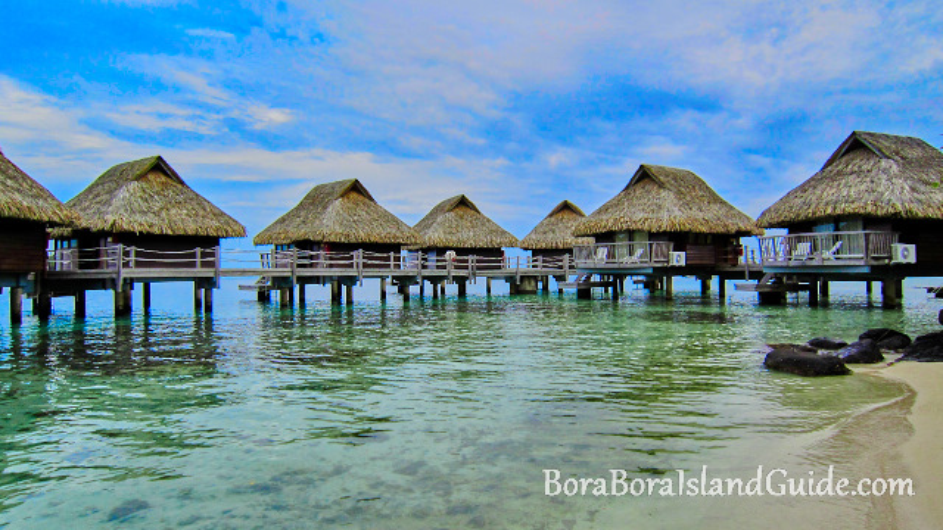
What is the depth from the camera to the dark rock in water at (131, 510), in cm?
488.9
